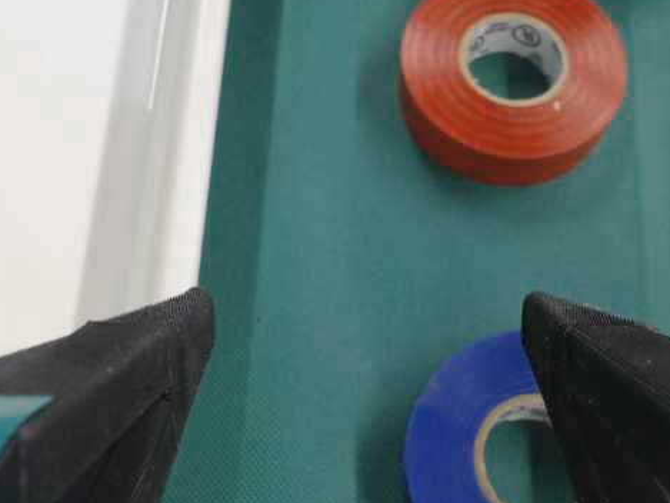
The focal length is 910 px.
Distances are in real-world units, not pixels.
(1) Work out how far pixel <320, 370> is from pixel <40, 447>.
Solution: around 7.0 inches
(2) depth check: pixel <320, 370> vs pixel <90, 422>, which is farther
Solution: pixel <320, 370>
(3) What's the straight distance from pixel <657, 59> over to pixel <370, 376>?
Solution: around 6.2 inches
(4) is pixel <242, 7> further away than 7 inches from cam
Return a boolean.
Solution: true
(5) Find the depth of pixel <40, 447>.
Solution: around 3.8 inches
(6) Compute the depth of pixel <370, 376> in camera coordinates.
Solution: around 10.7 inches
